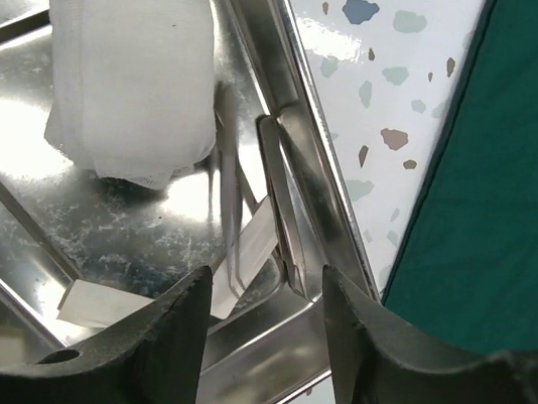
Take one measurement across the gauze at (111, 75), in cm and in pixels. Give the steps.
Real size ≈ 5.6 cm
Opposite edges: (53, 75), (215, 75)
Apparent size = 215 - 53 = 162 px
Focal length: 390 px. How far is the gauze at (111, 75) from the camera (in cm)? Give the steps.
Distance = focal length × real size / apparent size = 390 × 5.6 / 162 = 13.5 cm
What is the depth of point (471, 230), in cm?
28.2
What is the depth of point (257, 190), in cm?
20.2
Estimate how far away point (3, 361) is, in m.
0.184
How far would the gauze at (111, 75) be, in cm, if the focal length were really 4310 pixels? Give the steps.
Distance = focal length × real size / apparent size = 4310 × 5.6 / 162 = 149.0 cm
